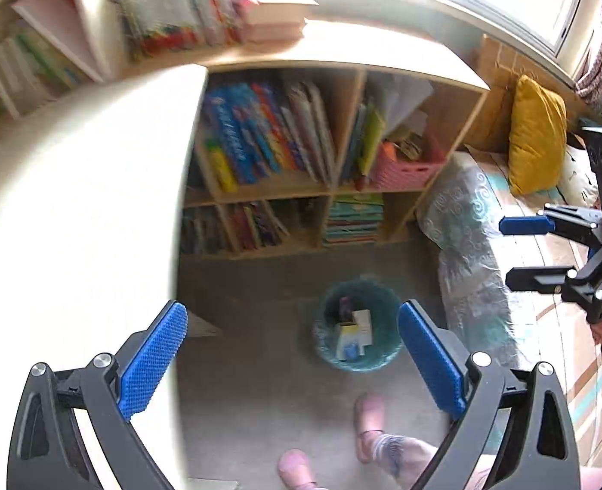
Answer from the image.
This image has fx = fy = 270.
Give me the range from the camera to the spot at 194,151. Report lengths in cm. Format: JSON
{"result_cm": 46.4}
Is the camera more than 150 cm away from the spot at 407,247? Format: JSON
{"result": false}
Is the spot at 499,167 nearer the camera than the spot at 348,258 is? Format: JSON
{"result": true}
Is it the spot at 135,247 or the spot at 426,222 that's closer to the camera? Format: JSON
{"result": "spot at 135,247"}
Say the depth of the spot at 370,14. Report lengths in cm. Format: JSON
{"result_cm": 45.9}
